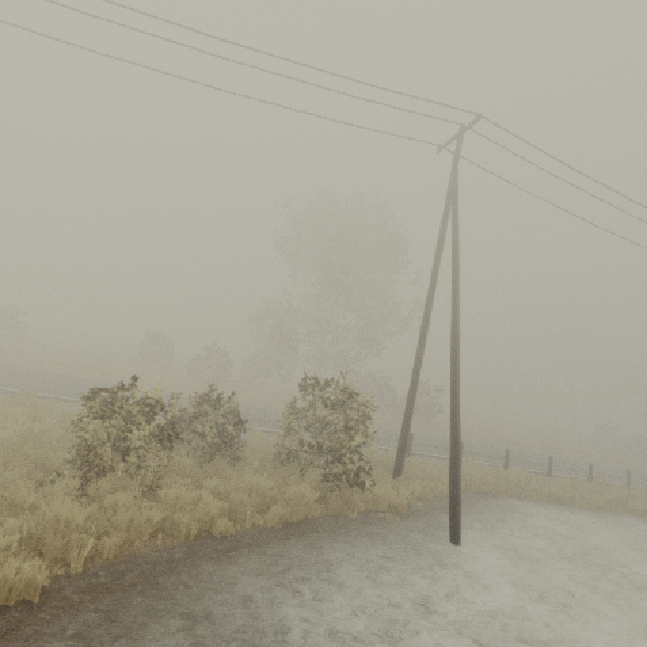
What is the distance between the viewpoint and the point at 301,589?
723cm

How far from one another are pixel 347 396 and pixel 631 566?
862 centimetres

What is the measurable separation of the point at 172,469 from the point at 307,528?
3.16 meters

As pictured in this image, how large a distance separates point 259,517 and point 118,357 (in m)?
31.8

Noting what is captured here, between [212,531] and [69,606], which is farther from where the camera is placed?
[212,531]

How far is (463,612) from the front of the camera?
765 centimetres

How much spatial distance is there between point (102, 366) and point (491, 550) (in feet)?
80.5

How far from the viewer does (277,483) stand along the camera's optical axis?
10727 millimetres

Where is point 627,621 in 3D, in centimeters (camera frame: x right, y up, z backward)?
(577, -561, -865)

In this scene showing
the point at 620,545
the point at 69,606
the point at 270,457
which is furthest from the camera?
the point at 620,545

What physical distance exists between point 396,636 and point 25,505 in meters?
6.00

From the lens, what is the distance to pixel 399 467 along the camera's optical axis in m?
14.2

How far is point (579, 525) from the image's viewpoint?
14879mm

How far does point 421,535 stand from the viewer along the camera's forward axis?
10757 millimetres

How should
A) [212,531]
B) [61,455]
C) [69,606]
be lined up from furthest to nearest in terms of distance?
[61,455] → [212,531] → [69,606]

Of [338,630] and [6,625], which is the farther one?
[338,630]

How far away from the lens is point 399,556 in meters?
9.27

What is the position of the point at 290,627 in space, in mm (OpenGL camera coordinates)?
(-424, -4040, -6227)

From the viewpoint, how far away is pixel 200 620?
5.93 meters

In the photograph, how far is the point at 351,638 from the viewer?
248 inches
